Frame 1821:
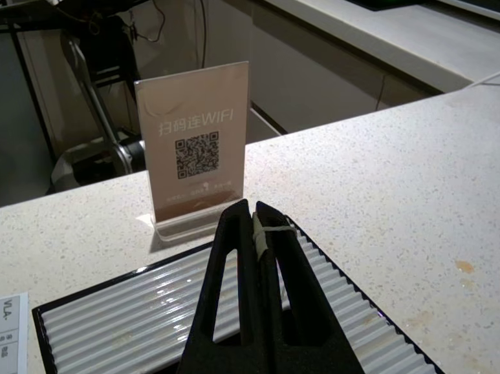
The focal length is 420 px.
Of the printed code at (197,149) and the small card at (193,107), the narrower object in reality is the printed code.
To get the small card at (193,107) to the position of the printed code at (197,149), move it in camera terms 0.1 cm to the right, 3.0 cm down and 3.0 cm forward.
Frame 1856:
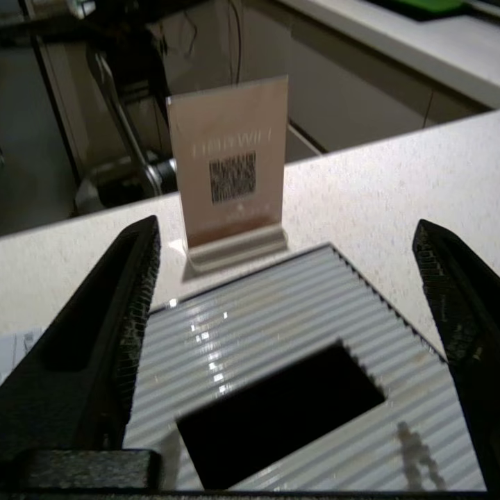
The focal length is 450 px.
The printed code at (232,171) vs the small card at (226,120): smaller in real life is the printed code.
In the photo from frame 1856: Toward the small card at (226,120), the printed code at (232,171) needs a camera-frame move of 0.4 cm to the left, 3.4 cm up and 3.4 cm back.
